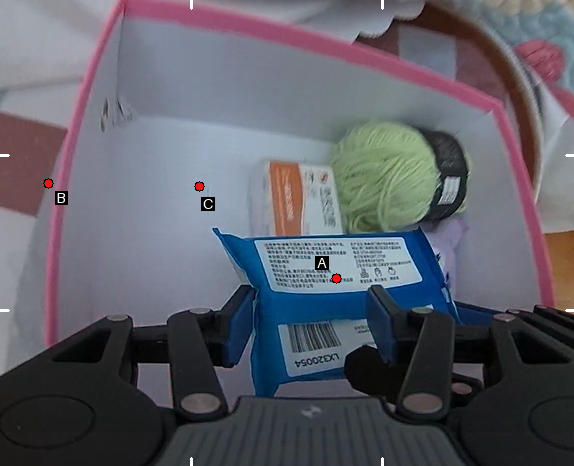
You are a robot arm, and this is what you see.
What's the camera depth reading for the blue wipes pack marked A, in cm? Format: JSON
{"answer_cm": 16.7}

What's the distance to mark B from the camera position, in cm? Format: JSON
{"answer_cm": 21.2}

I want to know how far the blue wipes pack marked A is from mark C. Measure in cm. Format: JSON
{"answer_cm": 12.9}

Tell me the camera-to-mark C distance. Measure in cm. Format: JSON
{"answer_cm": 25.3}

